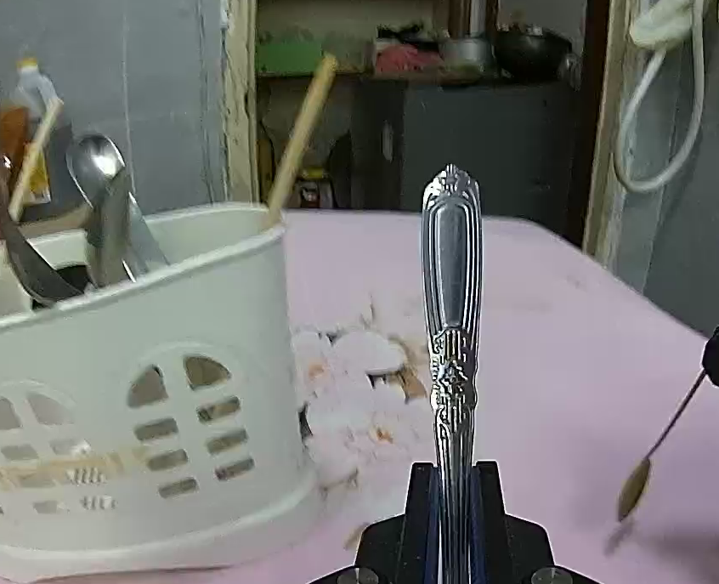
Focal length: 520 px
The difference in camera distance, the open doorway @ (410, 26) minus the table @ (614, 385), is 167.0 centimeters.
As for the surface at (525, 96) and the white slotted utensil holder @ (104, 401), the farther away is the surface at (525, 96).
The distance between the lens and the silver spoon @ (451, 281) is 10.7 centimeters.
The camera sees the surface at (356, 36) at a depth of 194.2 centimeters.
